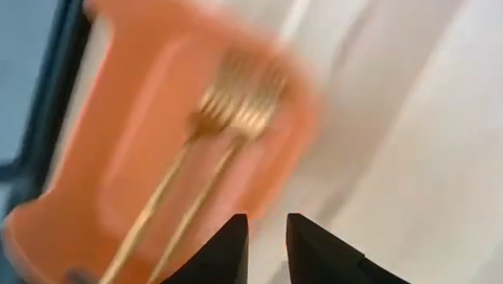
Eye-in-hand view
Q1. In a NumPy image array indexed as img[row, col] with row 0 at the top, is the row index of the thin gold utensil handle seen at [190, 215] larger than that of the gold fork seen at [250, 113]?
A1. Yes

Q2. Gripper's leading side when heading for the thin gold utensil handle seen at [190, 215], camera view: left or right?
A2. Left

